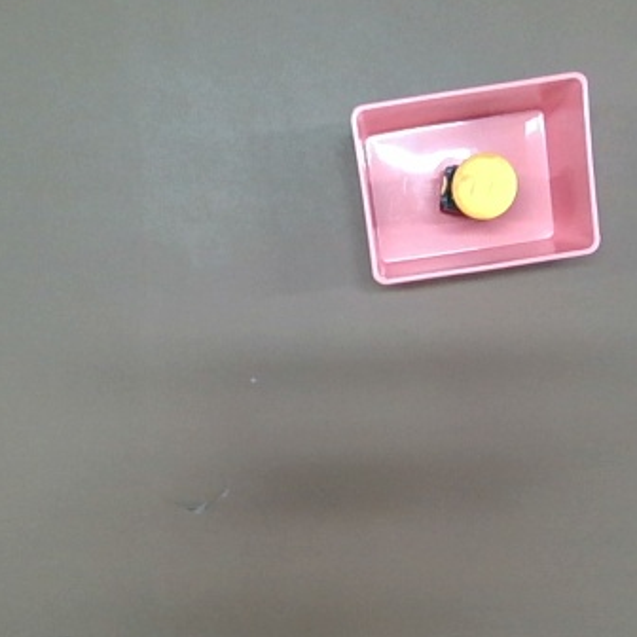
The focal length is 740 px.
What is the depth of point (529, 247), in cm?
51.6
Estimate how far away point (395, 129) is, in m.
0.506
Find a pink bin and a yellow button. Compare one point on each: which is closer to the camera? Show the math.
Pink bin: at (533, 120), depth: about 50.7 cm
Yellow button: at (482, 184), depth: about 44.2 cm
Compare the depths: 44.2 < 50.7
Closer to the camera: yellow button
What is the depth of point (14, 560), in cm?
57.8
